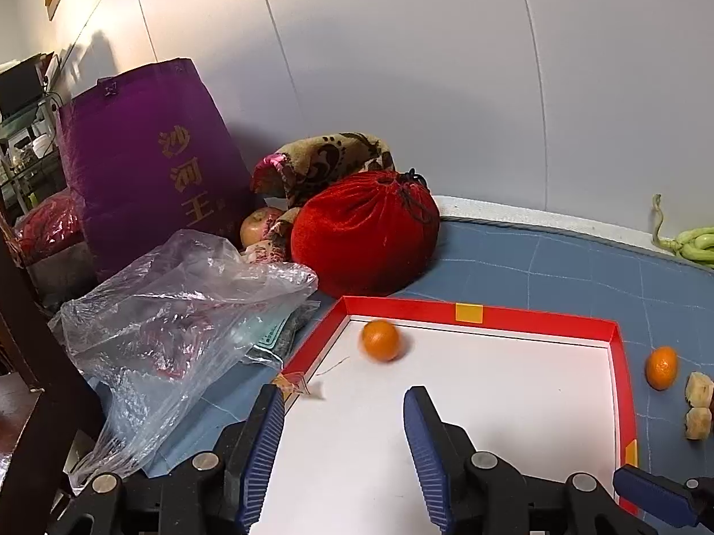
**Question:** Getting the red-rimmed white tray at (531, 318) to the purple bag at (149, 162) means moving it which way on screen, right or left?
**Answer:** left

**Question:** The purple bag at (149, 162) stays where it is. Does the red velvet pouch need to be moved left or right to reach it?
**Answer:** left

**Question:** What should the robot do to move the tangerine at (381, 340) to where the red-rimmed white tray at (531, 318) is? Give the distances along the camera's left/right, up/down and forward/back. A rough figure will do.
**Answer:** 129 mm to the right, 17 mm up, 18 mm back

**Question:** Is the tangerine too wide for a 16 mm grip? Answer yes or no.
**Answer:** yes

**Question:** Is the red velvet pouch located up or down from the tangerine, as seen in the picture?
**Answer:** up

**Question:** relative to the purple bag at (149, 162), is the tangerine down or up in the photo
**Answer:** down

